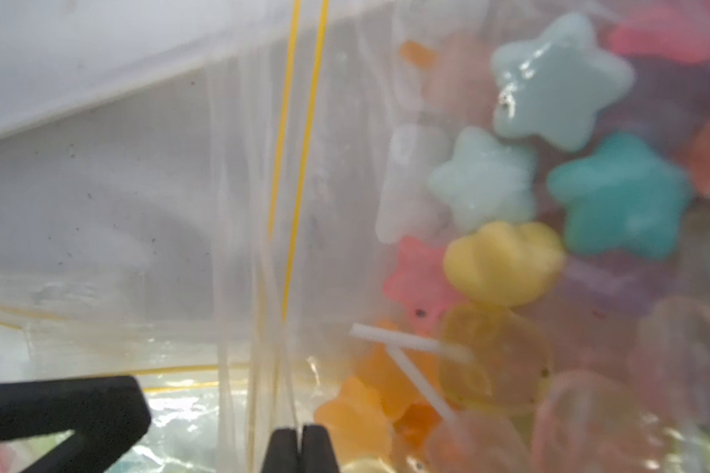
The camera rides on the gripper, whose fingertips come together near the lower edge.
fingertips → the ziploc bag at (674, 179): 9 cm
